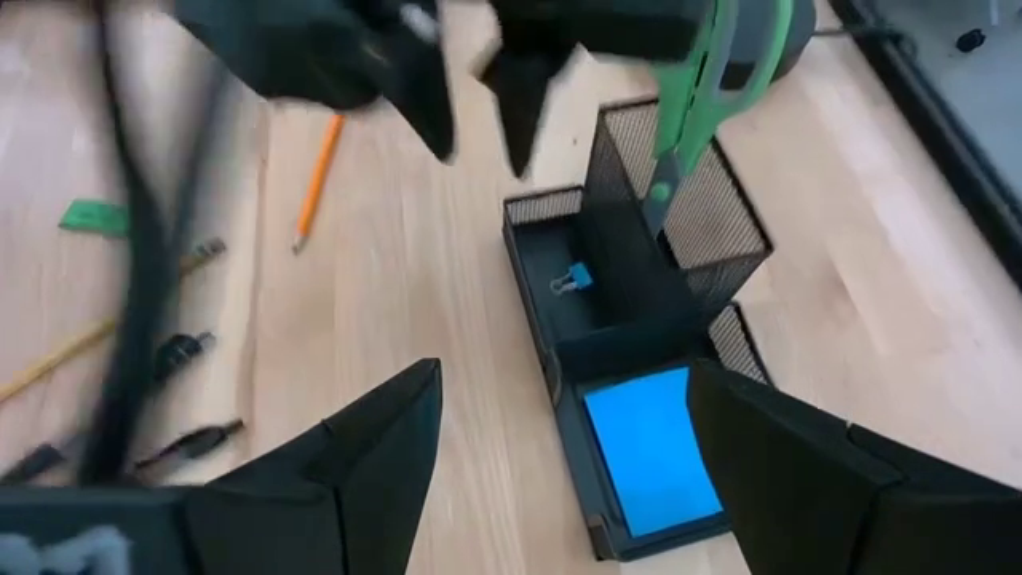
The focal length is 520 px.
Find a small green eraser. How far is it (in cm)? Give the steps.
Position in the image: (93, 216)
Opposite edges: (64, 212), (127, 221)
Span in pixels = sqrt((127 - 64)^2 + (221 - 212)^2) = 64 px
Real span: about 4.3 cm
Depth = focal length * real span / span in pixels = 520 * 4.3 / 64 = 34.9 cm
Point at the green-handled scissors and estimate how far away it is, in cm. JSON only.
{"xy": [697, 106], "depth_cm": 25.0}
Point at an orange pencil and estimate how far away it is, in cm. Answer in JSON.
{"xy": [310, 205], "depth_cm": 34.9}
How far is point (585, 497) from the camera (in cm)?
27.2
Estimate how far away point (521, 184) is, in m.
0.366
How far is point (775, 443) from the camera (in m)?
0.074
